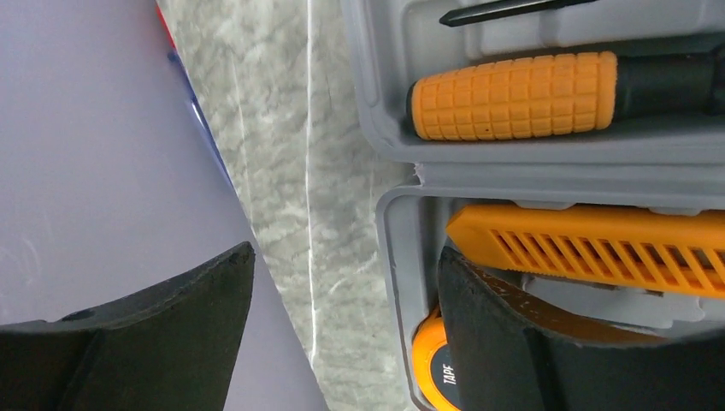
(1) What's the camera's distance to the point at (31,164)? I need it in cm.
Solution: 16.0 centimetres
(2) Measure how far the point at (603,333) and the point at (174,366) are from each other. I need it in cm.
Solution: 9.0 centimetres
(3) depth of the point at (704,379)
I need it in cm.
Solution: 3.8 centimetres
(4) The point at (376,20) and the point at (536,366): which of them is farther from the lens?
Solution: The point at (376,20)
